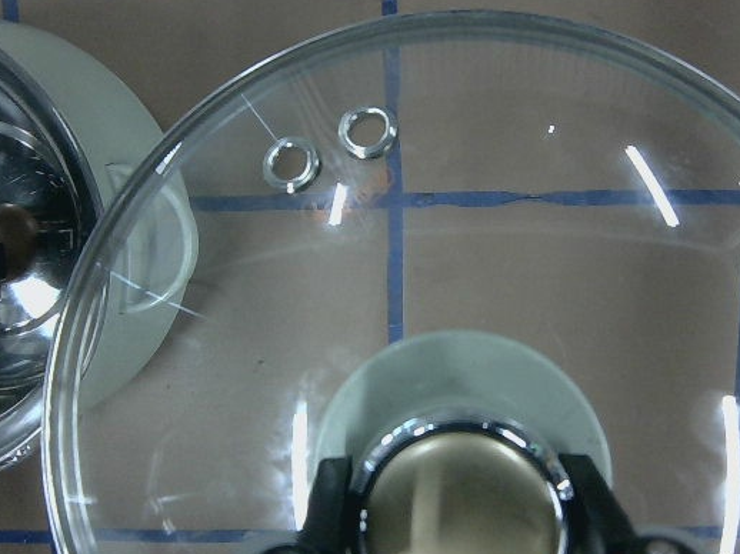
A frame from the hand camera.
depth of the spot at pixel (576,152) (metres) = 0.392
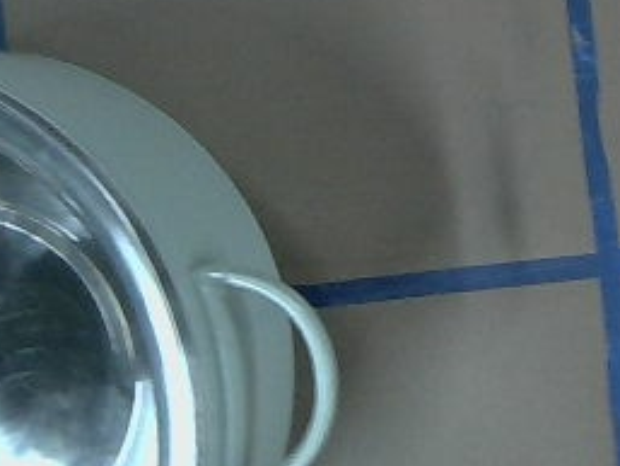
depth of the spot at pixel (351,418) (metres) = 0.470
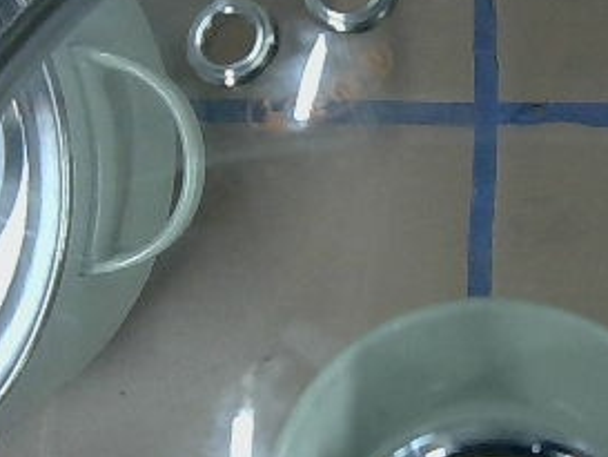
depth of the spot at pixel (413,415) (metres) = 0.154
